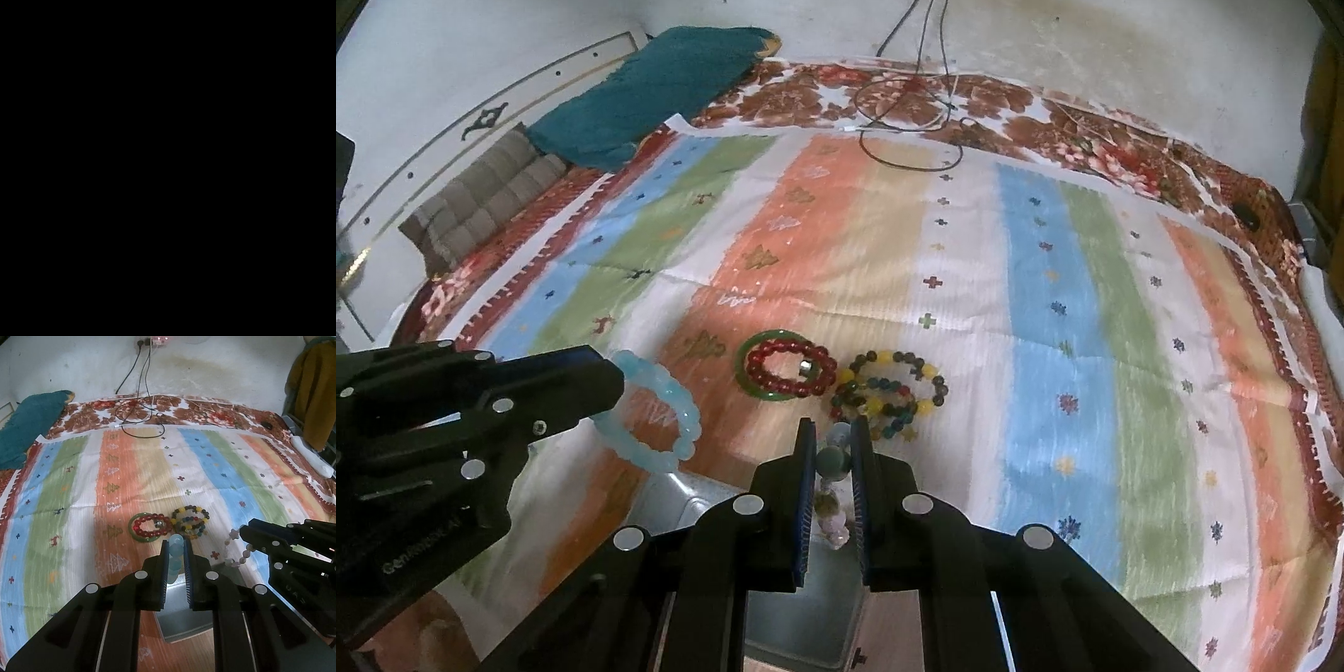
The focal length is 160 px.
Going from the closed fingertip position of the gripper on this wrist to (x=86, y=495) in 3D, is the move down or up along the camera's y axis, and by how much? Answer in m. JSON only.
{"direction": "up", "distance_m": 0.060}

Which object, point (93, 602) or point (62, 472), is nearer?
point (93, 602)

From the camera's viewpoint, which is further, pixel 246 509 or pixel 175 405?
pixel 175 405

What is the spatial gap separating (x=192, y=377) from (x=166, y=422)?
445mm

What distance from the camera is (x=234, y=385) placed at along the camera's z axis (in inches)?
31.76

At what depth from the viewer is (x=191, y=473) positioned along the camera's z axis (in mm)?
456

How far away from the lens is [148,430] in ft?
1.993

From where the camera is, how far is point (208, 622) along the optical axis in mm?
209

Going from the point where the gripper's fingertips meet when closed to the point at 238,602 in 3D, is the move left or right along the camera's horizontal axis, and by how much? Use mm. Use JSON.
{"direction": "right", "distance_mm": 23}

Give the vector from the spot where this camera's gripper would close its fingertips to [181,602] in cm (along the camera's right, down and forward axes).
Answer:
(1.5, 12.9, 10.1)

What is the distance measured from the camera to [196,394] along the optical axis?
85.4 cm

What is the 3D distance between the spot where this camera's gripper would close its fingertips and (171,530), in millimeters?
200

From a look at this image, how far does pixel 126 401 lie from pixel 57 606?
3.146ft

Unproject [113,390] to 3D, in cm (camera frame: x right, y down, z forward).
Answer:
(-33.9, -68.7, 74.4)

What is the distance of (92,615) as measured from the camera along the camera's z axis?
0.048 meters

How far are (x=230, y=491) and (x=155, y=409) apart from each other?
0.620 m

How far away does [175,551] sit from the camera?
11.5cm

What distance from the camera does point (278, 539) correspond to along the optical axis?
0.112 meters

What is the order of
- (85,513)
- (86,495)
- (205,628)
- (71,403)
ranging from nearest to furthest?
(205,628), (85,513), (86,495), (71,403)

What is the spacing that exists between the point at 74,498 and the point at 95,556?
17.2 cm

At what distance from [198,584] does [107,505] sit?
0.320m

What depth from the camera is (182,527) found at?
337 mm

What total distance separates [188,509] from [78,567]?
0.271m

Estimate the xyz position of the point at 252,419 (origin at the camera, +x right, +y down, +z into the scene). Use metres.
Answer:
(0.557, -0.572, 0.857)

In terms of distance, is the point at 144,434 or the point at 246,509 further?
the point at 144,434

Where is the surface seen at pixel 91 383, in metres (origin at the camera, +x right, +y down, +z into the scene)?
(-0.465, -0.717, 0.667)

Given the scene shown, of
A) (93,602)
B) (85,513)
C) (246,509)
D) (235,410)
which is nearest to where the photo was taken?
(93,602)
